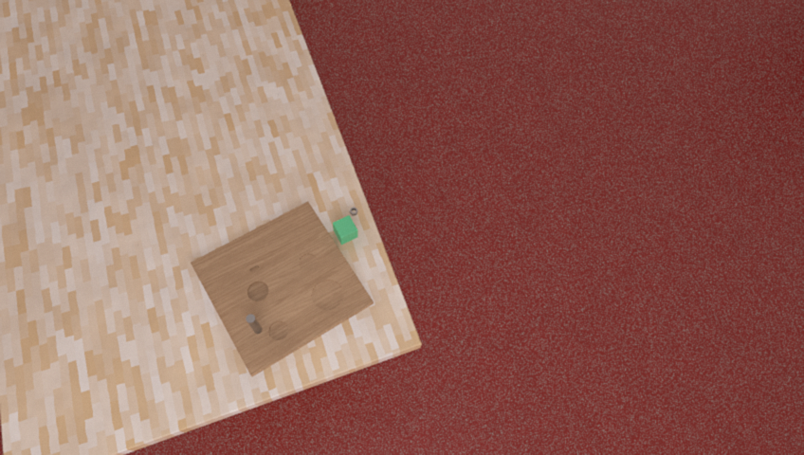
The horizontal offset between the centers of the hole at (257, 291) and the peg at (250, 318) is 6.3 centimeters.
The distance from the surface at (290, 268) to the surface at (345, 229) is 11.0 centimeters.
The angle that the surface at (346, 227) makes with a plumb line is 90 degrees.
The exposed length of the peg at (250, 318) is 6.5 centimeters.
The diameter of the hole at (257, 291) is 3.4 centimeters.
